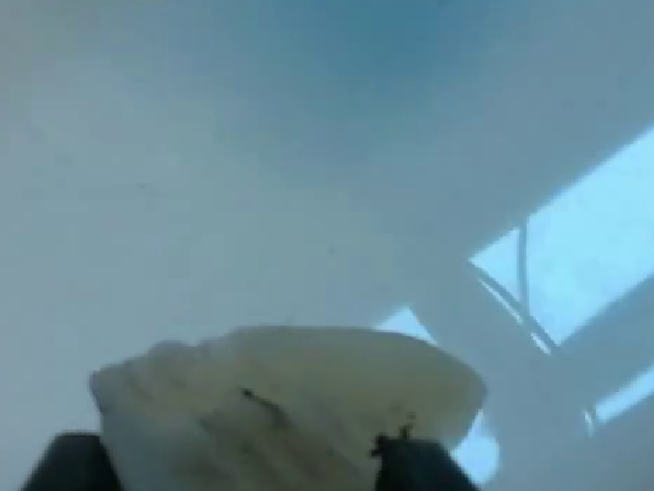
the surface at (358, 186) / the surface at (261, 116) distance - 2 centimeters
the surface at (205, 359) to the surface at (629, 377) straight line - 12 centimeters
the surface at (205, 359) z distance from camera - 12 centimeters
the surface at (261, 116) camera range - 18 centimeters
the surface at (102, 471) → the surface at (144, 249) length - 8 centimeters
